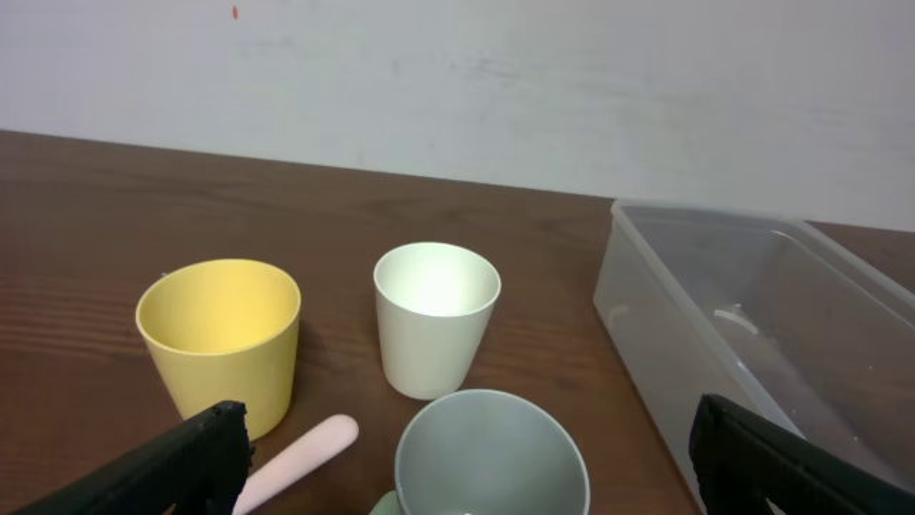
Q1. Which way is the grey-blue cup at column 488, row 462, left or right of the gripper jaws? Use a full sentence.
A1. With the gripper as reference, the grey-blue cup at column 488, row 462 sits to the right.

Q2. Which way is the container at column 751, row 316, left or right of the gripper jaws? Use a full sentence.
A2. With the gripper as reference, the container at column 751, row 316 sits to the right.

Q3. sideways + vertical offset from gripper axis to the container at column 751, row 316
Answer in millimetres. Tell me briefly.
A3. Move the gripper 272 mm right and 167 mm down.

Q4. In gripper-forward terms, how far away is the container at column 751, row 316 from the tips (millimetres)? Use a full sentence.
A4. Along the gripper's pointing direction, the container at column 751, row 316 lies ahead of the fingertips by 294 mm.

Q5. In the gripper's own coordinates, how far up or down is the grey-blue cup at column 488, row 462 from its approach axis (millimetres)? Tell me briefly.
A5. Shift 115 mm down.

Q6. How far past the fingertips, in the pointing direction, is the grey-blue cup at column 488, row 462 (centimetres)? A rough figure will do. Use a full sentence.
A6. For the fingertips to be even with the grey-blue cup at column 488, row 462, the arm must advance 9 cm.

